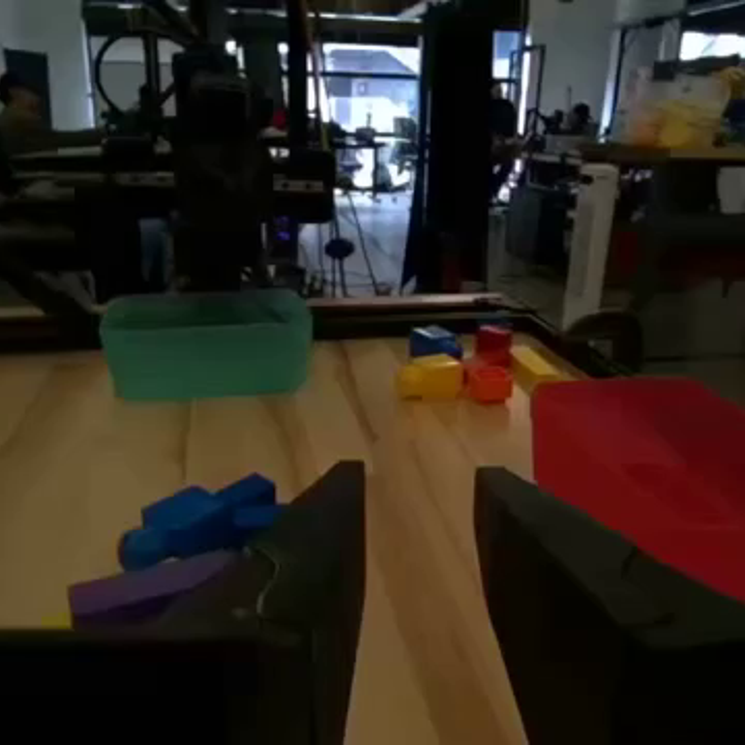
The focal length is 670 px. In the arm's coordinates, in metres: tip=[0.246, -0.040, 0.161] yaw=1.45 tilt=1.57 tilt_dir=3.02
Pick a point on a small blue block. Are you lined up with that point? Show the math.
Small blue block: at (141, 549)
Going straight down, the gripper lands: below the picture
Gap right in the picture ~ -0.124 m
Gap up in the picture ~ 0.201 m
Picture right, in the arm's axes = (cos(yaw), sin(yaw)) = (cos(1.45), sin(1.45)) = (0.121, 0.993)
Picture up, in the arm's axes = (-sin(yaw), cos(yaw)) = (-0.993, 0.121)
Move = gap right * picture right + gap up * picture up = -0.124 * (0.121, 0.993) + 0.201 * (-0.993, 0.121) = (-0.215, -0.099) m
New position = tip + move = (0.246, -0.040) + (-0.215, -0.099) = (0.031, -0.139) m
Distance to move = sqrt((-0.215)**2 + (-0.099)**2) = 0.237 m
Lined up (within 0.02 m)? 0.237 >= 0.02, so no
